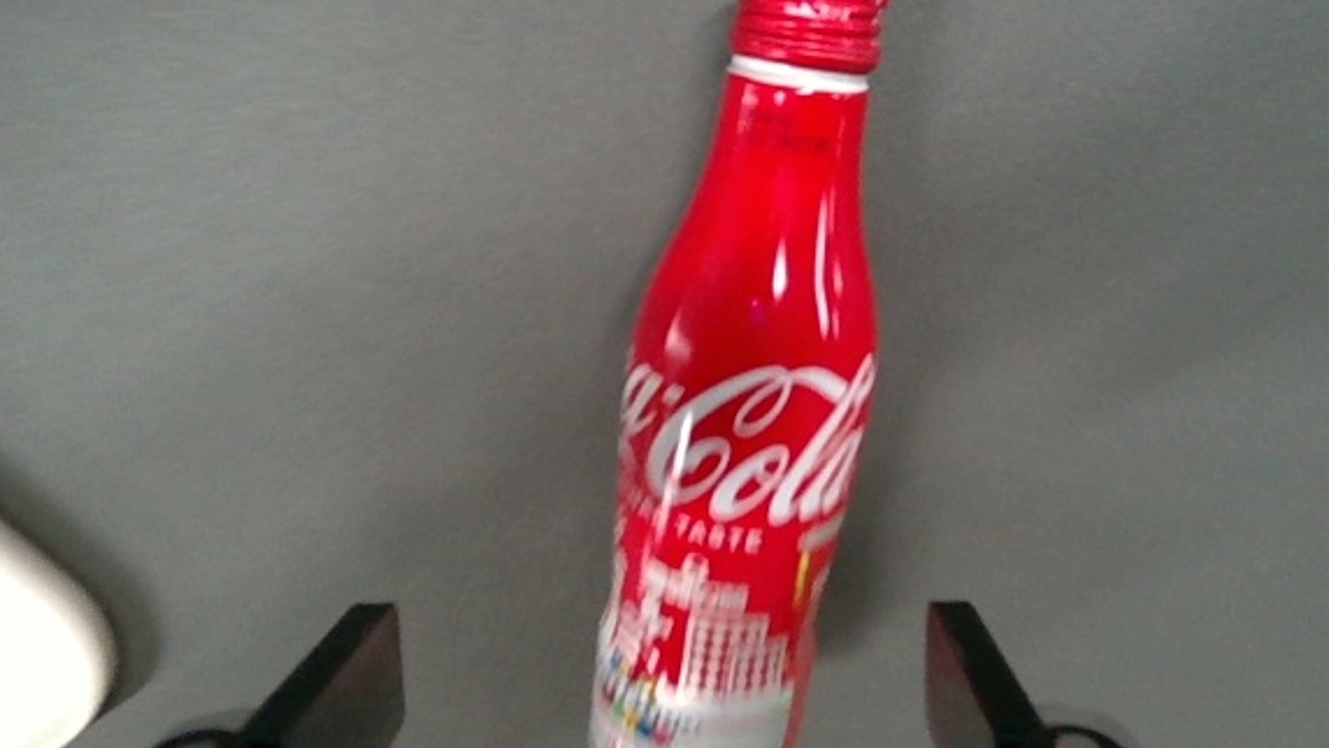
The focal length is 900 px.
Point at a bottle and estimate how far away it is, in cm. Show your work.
Location: (744, 451)
Opposite edges: (629, 367), (868, 418)
Size in the image = √((868 - 629)² + (418 - 367)²) = 244 px
Real size ≈ 4.7 cm
Depth = focal length × real size / size in the image = 900 × 4.7 / 244 = 17.3 cm
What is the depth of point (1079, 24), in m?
0.18
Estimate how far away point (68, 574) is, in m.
0.22
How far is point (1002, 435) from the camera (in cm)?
21.3
